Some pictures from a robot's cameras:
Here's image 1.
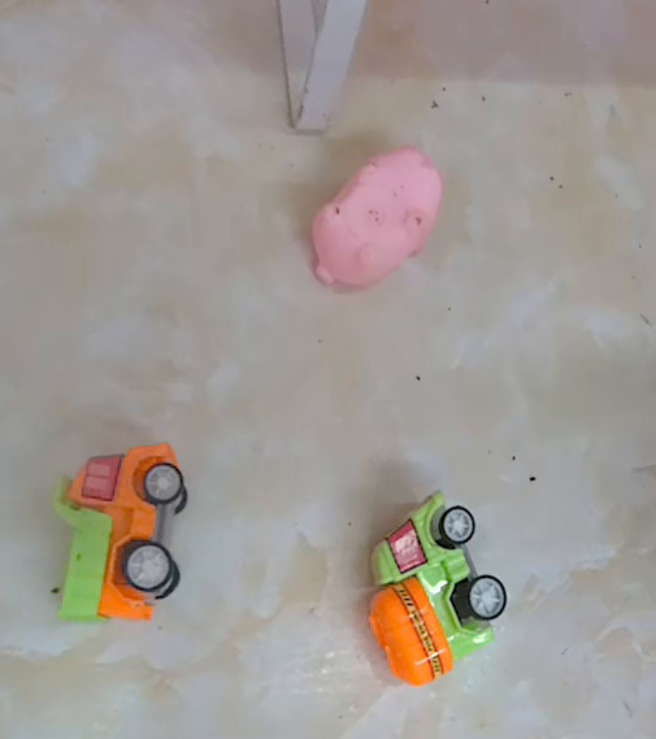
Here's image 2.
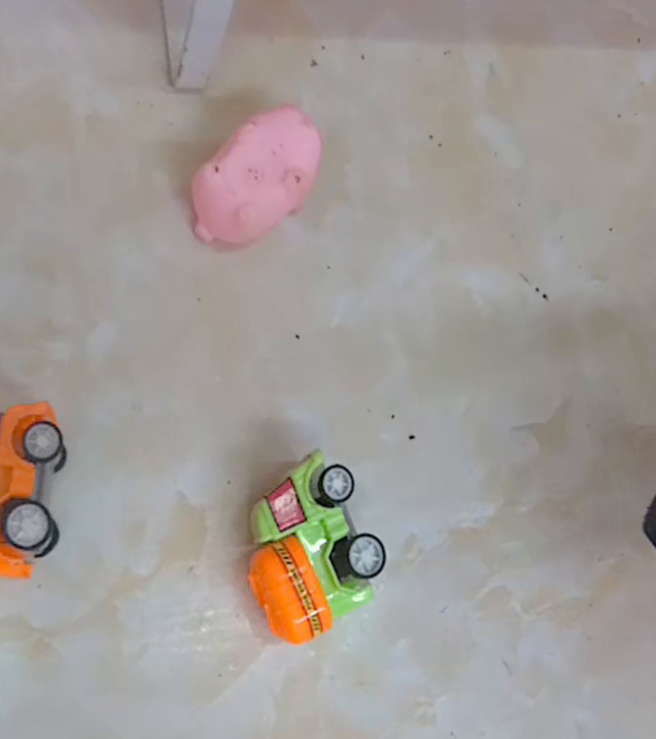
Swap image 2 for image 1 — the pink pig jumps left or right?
Right
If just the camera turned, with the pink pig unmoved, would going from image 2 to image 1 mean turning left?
Yes
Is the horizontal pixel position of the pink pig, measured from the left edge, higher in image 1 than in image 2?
Yes
